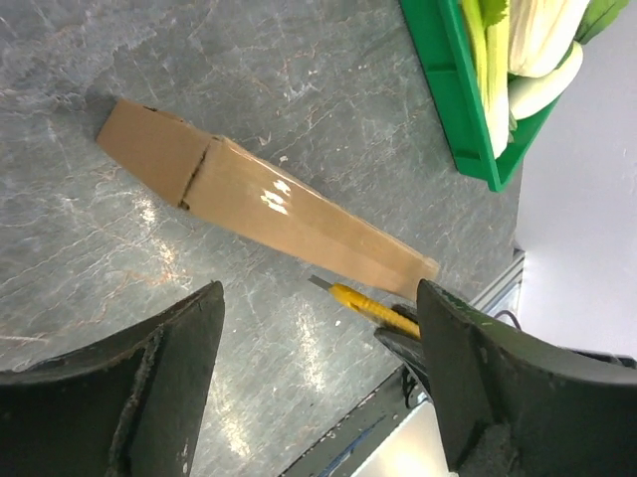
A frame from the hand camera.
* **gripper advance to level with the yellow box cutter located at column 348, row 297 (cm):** 6
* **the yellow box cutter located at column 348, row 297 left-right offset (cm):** 2 right
